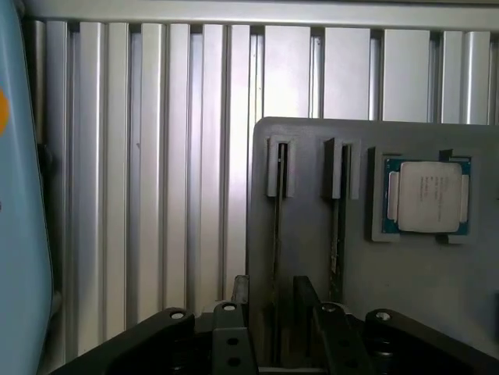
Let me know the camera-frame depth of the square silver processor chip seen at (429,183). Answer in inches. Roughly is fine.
7 in
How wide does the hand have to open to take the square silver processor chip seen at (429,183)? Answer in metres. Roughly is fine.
0.04 m
